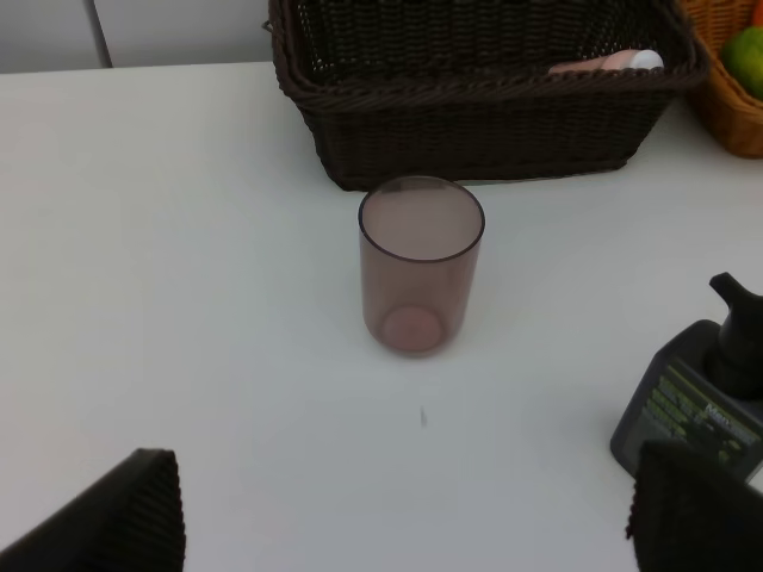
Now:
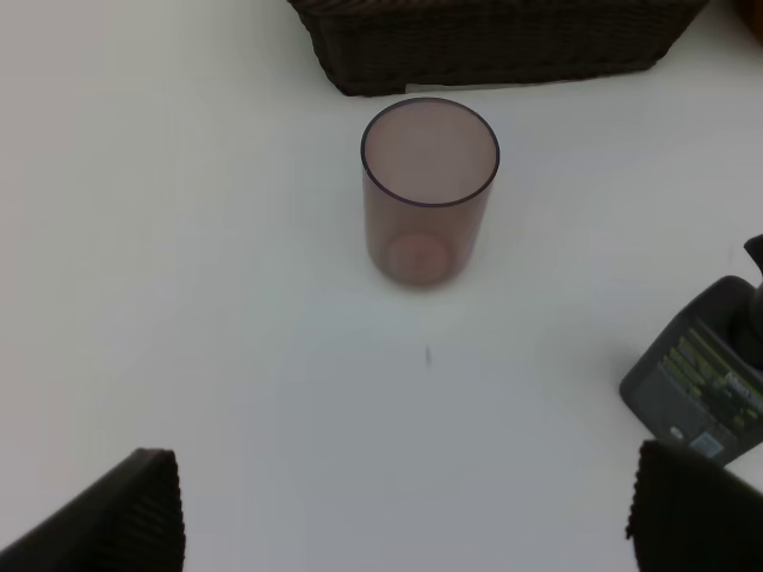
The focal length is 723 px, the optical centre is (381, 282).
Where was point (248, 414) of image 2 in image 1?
[247, 472]
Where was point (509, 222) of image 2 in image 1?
[498, 297]
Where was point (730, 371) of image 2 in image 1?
[709, 402]
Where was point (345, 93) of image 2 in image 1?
[343, 188]
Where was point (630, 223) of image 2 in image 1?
[611, 298]
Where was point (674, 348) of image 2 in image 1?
[655, 389]
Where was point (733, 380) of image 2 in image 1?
[713, 412]
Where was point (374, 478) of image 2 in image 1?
[371, 534]
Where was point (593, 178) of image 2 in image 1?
[574, 259]
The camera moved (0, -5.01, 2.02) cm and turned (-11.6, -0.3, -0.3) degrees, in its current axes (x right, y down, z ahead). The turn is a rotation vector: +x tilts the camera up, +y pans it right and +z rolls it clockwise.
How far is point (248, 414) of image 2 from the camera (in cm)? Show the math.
In image 1: (247, 472)
Lens distortion: small
Without the rotation = (247, 472) rotated by (11.6, 0.3, 0.3) degrees = (254, 321)
Disparity in y = 321 - 414 = -93 px
Pixels from centre = 321 - 282 = 39 px
Depth = (focal length × move down - pixels from centre × move ahead) / disparity = (723 × (-5.01) - 39 × 2.02) / (-93) = (-3622.23 - 78.78) / (-93) = -3701.01 / (-93) = 39.8 cm
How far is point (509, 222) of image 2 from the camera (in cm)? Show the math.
In image 1: (498, 297)
Lens distortion: small
Without the rotation = (498, 297) rotated by (11.6, 0.3, 0.3) degrees = (504, 150)
Disparity in y = 150 - 222 = -72 px
Pixels from centre = 150 - 282 = -132 px
Depth = (focal length × move down - pixels from centre × move ahead) / disparity = (723 × (-5.01) - (-132) × 2.02) / (-72) = (-3622.23 - (-266.64)) / (-72) = -3355.59 / (-72) = 46.6 cm
